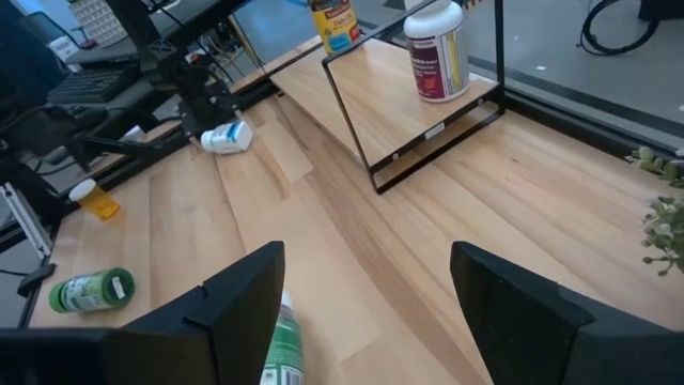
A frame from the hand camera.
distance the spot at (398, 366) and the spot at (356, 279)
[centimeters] 9.5 centimeters
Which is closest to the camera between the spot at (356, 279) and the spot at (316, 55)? The spot at (356, 279)
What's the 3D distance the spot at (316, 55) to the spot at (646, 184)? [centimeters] 56.6 centimeters
